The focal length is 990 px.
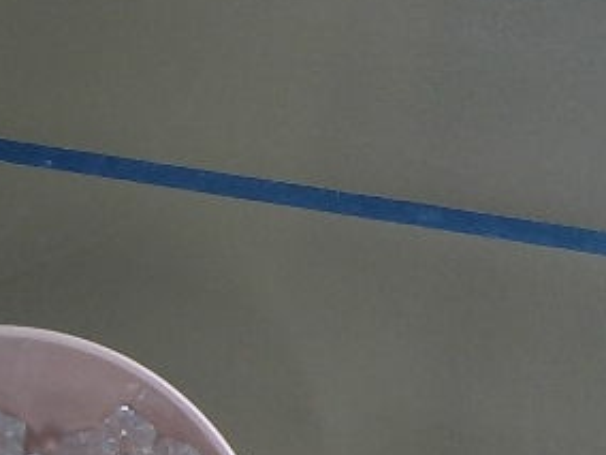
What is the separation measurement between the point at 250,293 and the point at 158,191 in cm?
6.2

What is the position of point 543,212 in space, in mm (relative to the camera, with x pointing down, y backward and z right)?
(-6, -411, 102)

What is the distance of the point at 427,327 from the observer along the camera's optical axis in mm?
408

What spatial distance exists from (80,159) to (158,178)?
37 mm

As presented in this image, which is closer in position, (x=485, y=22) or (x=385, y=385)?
(x=385, y=385)

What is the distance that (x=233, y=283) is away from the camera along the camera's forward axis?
0.426 m

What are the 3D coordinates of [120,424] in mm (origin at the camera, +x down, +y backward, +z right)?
(72, -379, -66)

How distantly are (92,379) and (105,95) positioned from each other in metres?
0.149

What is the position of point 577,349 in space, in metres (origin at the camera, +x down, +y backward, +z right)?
(0.050, -0.396, 0.112)

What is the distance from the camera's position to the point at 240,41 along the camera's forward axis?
0.451 m

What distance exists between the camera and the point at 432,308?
410 millimetres

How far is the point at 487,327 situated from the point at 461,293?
18 millimetres

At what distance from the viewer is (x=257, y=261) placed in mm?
426

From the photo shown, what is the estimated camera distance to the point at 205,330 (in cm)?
42.3

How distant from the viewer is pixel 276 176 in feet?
1.424

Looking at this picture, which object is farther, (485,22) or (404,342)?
(485,22)

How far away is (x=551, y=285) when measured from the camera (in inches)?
15.89

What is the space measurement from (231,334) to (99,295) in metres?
0.059

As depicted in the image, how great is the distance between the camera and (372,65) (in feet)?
1.439

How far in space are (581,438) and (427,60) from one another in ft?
0.575
